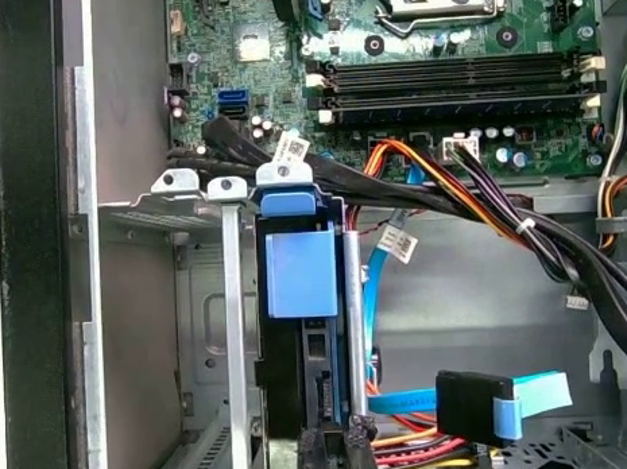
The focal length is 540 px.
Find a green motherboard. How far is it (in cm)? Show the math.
Location: (228, 39)
Endpoints: (169, 45), (596, 45)
Size in pixels = 596 - 169 = 427 px
Physical size ≈ 24.3 cm
Distance from the camera = focal length * physical size / size in pixels = 540 * 24.3 / 427 = 30.7 cm
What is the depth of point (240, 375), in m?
0.166
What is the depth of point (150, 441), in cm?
25.0
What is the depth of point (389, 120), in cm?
29.0
